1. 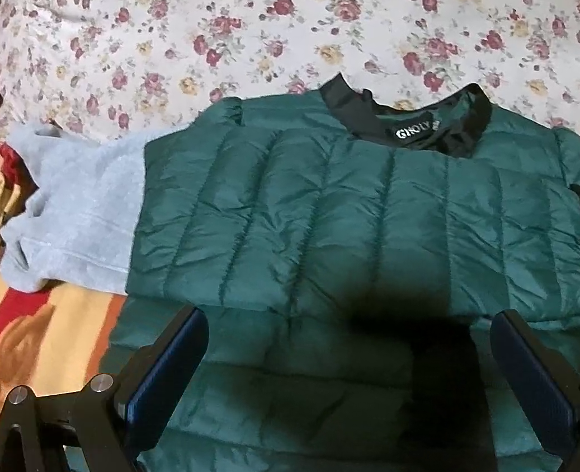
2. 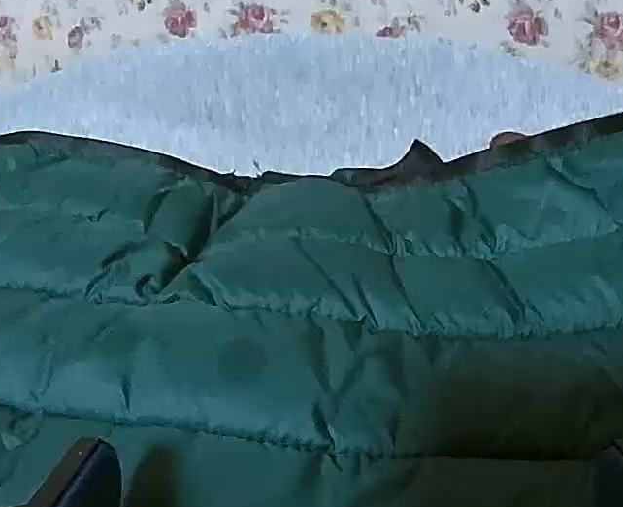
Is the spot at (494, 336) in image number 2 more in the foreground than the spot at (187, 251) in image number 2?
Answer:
Yes
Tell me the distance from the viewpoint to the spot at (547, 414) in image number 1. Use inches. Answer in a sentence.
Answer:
The spot at (547, 414) in image number 1 lies at roughly 2.3 in from the camera.
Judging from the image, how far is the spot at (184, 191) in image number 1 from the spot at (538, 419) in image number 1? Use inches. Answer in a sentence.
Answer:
A straight line from the spot at (184, 191) in image number 1 to the spot at (538, 419) in image number 1 would be 10.9 in long.
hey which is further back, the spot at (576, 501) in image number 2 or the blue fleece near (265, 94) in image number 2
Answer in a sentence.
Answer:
Comparing the spot at (576, 501) in image number 2 with the blue fleece near (265, 94) in image number 2, the object at greater depth is the blue fleece near (265, 94) in image number 2.
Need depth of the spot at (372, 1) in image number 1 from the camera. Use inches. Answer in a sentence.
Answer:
Looking through the camera, the spot at (372, 1) in image number 1 is about 12.7 in away.
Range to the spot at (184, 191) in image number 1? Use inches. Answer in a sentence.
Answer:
From the lens, the spot at (184, 191) in image number 1 is about 10.9 in away.
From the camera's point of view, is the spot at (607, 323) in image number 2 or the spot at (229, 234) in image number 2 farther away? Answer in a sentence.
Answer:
Looking at the spot at (229, 234) in image number 2 and the spot at (607, 323) in image number 2, the one further back is the spot at (229, 234) in image number 2.
